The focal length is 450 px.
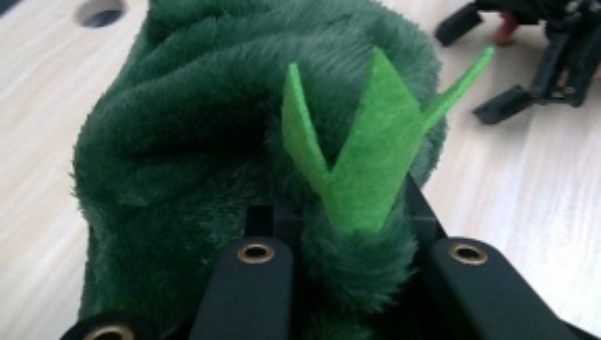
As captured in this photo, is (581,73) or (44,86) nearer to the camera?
(581,73)

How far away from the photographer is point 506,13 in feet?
1.225

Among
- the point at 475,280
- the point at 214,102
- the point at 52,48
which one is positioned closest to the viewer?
the point at 475,280

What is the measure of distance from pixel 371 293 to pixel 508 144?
1.050 feet

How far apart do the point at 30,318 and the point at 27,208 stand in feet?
0.268

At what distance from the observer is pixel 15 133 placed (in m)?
0.356

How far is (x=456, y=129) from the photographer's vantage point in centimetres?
36.1

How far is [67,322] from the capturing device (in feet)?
0.918

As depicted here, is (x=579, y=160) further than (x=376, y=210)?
Yes

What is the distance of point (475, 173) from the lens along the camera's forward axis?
1.116 feet

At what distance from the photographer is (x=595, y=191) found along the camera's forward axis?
33.0 centimetres

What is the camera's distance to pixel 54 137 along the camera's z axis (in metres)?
0.355

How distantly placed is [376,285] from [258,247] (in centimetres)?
2.0

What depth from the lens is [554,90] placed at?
0.322 m

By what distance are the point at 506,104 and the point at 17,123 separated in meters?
0.387

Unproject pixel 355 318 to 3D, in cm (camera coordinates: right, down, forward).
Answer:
(0.9, 2.5, 7.7)

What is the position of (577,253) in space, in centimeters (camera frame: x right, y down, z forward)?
(18.6, 5.6, 30.5)
